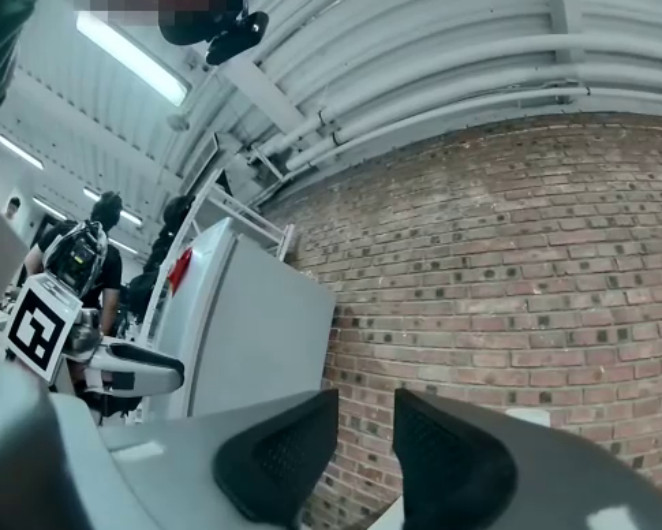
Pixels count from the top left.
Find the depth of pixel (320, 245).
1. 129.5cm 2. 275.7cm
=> 1
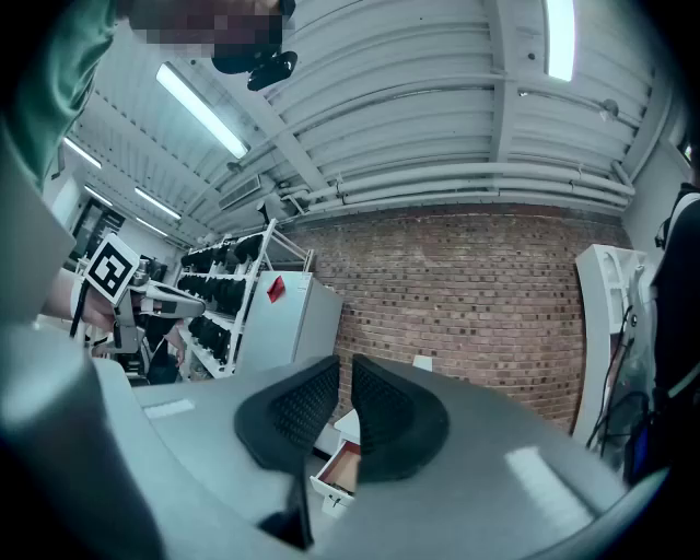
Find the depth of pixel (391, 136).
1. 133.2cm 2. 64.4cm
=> 1
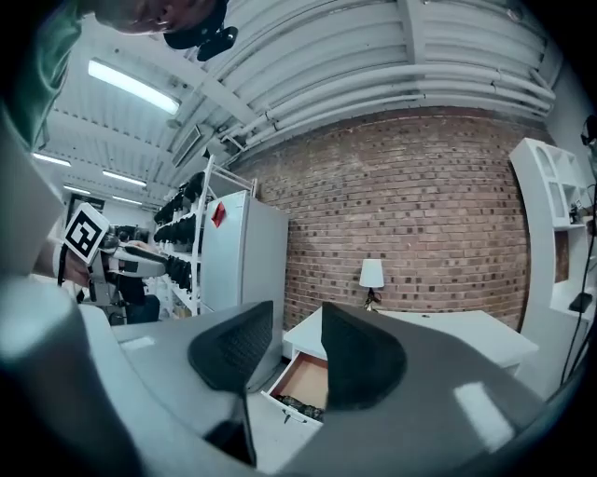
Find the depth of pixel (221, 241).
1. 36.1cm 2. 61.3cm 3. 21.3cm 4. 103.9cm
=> 4
